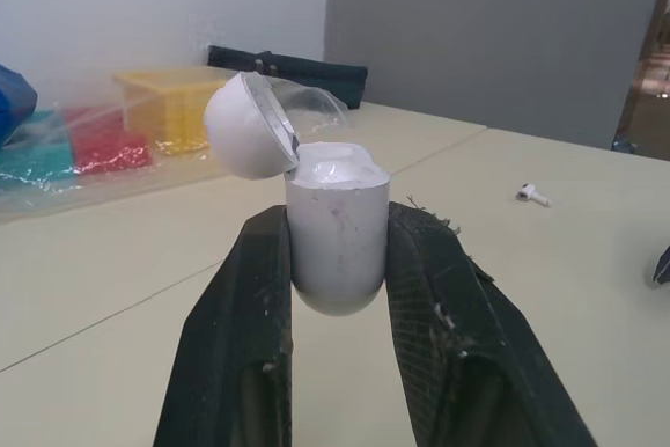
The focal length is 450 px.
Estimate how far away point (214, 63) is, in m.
0.736
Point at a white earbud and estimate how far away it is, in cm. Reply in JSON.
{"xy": [527, 192], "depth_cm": 40.5}
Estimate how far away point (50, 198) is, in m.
0.365
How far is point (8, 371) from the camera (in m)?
0.202
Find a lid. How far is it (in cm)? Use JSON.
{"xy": [251, 137], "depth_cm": 8.1}
